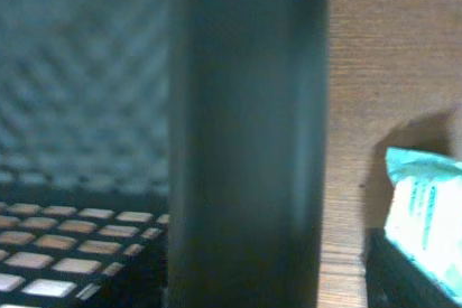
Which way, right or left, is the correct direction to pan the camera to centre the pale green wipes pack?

Right.

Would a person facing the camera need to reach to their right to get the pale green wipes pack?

No.

